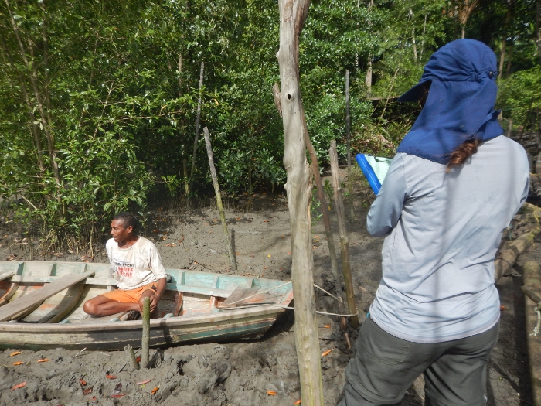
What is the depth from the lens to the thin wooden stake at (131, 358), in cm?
336.3
